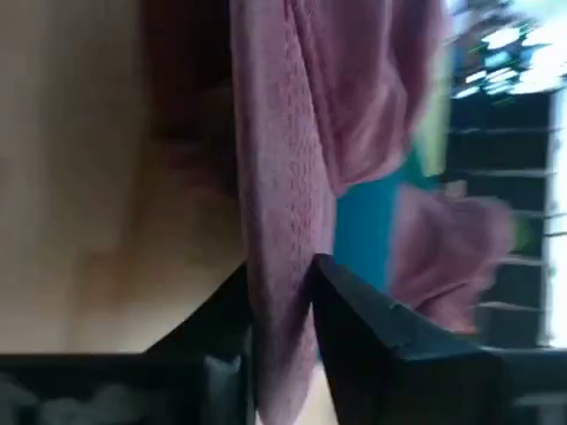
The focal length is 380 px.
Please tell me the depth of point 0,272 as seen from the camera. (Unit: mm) 96 millimetres.
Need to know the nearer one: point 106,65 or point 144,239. Point 106,65.
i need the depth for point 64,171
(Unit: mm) 109 millimetres.
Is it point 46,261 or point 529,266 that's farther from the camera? Point 529,266.
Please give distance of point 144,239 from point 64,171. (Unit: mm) 40 millimetres.
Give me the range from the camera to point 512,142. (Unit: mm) 2607 millimetres.
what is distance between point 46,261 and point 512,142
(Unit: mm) 2986 millimetres.
